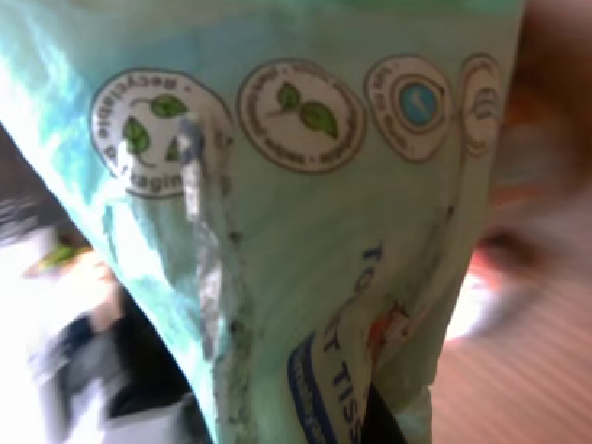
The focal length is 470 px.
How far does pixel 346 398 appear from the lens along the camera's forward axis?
2.65 inches

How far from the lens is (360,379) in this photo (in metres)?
0.07

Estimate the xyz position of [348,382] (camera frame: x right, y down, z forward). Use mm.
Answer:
(8, 24, 69)

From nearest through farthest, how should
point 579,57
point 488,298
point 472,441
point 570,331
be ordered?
point 579,57, point 570,331, point 488,298, point 472,441

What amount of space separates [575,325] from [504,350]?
42 mm

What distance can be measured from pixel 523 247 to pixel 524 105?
6.3cm

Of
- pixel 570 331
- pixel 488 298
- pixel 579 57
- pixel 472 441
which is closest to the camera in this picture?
pixel 579 57

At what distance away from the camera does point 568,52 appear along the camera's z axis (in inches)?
7.00

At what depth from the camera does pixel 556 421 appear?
0.21 m

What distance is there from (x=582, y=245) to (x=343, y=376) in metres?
0.16

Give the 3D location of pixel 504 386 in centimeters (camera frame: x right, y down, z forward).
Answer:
(10.6, 8.4, 23.3)

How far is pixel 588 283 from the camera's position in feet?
0.61

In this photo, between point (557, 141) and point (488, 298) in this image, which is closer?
point (557, 141)

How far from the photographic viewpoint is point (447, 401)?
269mm

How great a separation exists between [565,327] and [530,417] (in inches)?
2.17

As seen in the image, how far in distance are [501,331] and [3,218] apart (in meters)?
0.46

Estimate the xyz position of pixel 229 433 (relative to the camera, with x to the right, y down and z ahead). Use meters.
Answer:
(-0.008, 0.027, 0.060)

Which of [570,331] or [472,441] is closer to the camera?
[570,331]

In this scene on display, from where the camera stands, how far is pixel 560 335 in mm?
202

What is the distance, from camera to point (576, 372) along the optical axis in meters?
0.20

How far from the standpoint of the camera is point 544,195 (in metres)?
0.20

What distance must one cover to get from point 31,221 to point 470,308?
43.5cm
